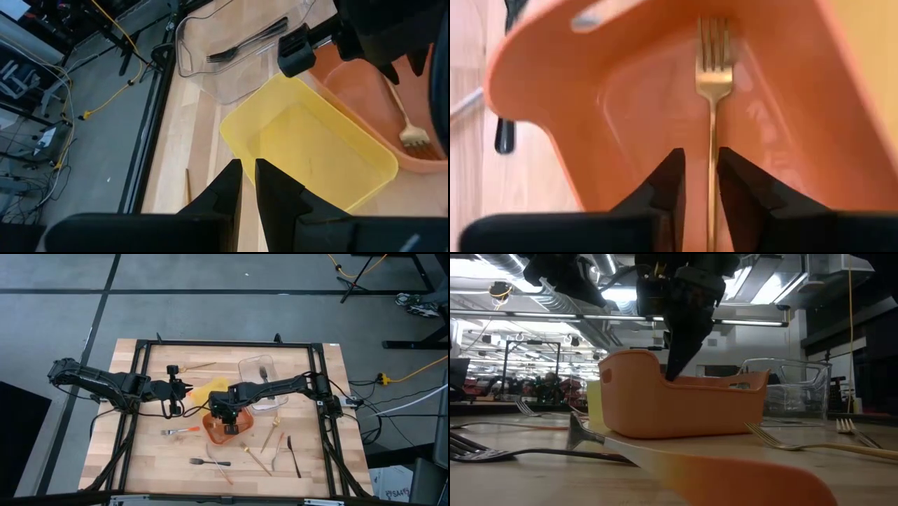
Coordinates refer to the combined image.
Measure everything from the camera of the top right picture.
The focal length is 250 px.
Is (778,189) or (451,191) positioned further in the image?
(451,191)

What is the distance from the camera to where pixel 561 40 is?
128 millimetres

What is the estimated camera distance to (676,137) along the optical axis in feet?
0.585

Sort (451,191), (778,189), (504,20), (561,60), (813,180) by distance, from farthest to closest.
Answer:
(451,191) → (504,20) → (813,180) → (561,60) → (778,189)

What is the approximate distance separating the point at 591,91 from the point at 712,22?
9.3cm

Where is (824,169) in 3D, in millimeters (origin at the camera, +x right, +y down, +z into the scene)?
(91, 26, 151)

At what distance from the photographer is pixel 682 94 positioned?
0.573ft

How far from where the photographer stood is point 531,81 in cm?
12.8

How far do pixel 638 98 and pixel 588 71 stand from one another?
0.124 ft

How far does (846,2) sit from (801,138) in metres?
0.086

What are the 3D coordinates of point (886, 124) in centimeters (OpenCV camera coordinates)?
(12.9, -0.1, 15.3)

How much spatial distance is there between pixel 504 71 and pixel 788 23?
0.137 metres

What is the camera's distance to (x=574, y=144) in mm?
154

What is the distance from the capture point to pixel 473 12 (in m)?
0.204

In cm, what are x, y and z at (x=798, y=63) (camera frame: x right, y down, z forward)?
(6.6, -3.3, 13.3)

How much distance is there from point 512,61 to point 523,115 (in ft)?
0.089

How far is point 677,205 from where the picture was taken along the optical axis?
0.214ft

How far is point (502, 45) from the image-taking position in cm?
10.9

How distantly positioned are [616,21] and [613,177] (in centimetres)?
10.0

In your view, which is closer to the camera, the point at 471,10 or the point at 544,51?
the point at 544,51

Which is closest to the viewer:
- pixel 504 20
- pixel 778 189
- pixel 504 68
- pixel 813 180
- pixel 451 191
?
pixel 778 189

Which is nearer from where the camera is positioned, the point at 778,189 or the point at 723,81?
the point at 778,189

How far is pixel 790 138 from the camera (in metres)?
0.162
